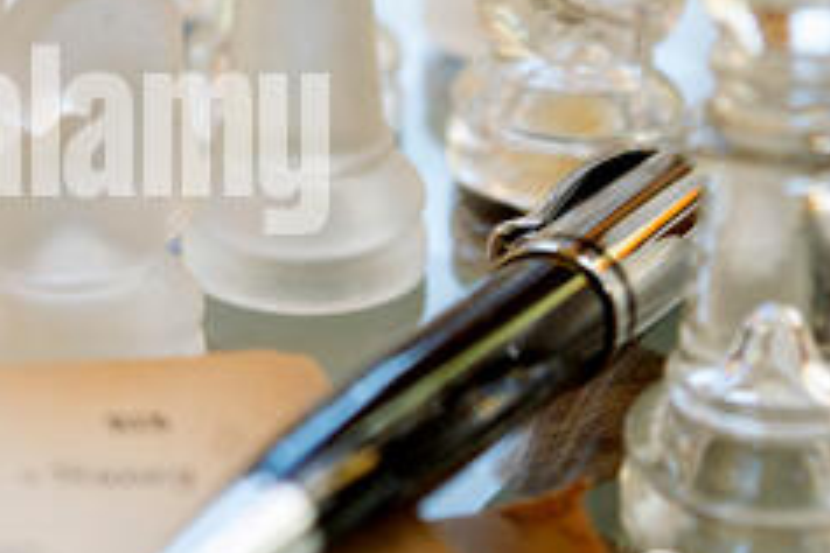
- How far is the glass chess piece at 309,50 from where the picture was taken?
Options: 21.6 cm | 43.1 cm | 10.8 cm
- 43.1 cm
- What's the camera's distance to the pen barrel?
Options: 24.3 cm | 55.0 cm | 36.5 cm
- 36.5 cm
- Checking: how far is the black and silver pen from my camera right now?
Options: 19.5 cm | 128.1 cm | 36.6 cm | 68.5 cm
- 36.6 cm
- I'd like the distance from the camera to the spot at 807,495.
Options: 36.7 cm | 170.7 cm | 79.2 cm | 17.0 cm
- 36.7 cm
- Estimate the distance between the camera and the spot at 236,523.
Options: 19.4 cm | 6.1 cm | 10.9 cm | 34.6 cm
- 34.6 cm
